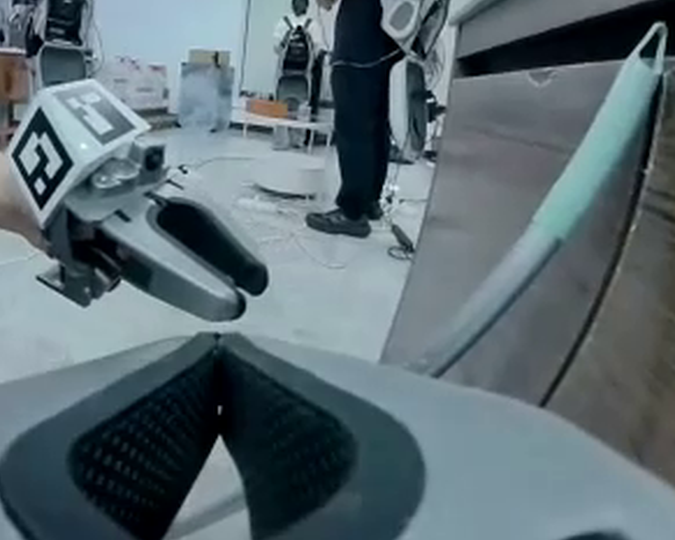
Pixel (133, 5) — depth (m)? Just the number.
3.4
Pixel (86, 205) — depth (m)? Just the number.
0.2
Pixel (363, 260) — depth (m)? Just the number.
1.5
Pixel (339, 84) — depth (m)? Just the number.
1.4
